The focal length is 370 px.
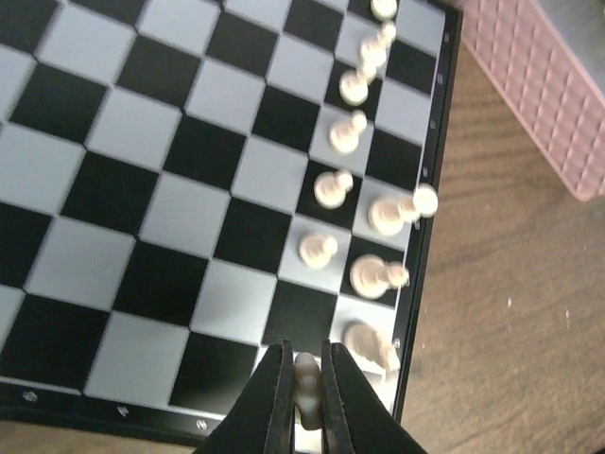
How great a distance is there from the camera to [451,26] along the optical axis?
236mm

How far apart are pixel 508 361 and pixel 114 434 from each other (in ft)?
0.700

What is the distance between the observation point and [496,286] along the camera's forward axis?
0.230 metres

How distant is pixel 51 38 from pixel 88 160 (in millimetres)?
58

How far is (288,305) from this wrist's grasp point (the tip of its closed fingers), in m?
0.078

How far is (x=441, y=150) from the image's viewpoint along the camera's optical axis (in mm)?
215

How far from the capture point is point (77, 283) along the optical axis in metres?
0.149

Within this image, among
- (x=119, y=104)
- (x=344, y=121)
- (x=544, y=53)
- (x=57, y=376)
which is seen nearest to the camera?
(x=57, y=376)

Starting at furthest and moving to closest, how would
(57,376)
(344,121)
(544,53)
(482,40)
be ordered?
(482,40), (544,53), (344,121), (57,376)

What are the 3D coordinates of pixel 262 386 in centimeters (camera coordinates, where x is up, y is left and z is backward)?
(-2.9, 0.8, -6.8)

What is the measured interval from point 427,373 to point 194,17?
8.87 inches

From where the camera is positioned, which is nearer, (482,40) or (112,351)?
(112,351)

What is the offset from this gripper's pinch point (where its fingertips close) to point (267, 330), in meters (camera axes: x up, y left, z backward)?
(-0.011, 0.018, -0.073)

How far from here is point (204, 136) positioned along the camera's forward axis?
0.573ft

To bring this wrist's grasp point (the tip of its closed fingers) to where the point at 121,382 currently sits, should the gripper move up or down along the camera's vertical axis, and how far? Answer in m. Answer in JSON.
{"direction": "down", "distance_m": 0.026}

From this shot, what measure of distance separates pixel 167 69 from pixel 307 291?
0.411 ft

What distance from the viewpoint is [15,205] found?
14.7 centimetres

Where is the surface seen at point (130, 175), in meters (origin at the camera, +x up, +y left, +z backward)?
(0.024, 0.077, -0.162)

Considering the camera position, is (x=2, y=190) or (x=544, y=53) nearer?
(x=2, y=190)

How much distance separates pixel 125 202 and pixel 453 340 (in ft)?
0.619

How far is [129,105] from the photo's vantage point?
0.548 feet

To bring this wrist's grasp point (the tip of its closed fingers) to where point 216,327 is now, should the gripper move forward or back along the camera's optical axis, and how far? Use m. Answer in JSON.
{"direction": "forward", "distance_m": 0.067}

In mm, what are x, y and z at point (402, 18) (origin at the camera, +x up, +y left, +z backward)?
(130, -59, -225)

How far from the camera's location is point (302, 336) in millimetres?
172

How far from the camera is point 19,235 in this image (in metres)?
0.146

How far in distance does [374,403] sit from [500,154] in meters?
0.239

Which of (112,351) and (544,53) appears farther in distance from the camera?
(544,53)
